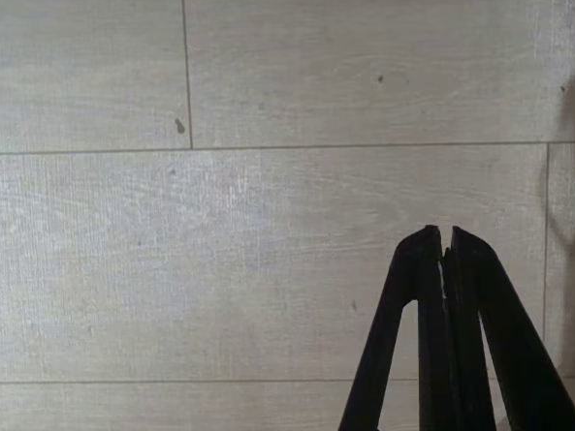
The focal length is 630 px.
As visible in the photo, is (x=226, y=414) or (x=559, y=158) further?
(x=226, y=414)

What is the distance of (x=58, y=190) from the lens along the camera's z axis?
56.1 cm

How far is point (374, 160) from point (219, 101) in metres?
0.133

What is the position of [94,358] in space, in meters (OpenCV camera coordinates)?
(-0.163, 0.125, 0.568)

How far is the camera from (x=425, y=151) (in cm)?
50.5

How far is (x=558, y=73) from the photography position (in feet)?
1.578

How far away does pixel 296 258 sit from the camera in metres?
0.529

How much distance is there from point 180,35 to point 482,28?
0.237 meters

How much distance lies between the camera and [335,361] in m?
0.529

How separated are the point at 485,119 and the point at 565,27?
0.093m

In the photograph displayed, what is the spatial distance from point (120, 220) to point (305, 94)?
18.6 cm

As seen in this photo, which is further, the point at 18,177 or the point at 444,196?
the point at 18,177

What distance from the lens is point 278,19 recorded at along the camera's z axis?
0.518 metres

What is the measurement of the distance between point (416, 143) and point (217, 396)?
274mm

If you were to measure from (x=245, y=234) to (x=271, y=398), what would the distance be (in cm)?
14.3

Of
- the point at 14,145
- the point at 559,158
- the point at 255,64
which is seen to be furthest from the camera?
the point at 14,145

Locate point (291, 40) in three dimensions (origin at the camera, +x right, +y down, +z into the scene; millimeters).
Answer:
(6, -137, 517)

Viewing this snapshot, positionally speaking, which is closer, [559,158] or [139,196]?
[559,158]

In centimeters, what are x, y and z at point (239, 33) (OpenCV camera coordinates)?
(-3.3, -14.2, 52.4)

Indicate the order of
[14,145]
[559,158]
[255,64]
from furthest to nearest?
[14,145]
[255,64]
[559,158]

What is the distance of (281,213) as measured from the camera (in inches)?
20.82

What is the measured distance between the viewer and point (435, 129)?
502 mm

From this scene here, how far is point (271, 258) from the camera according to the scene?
1.749ft
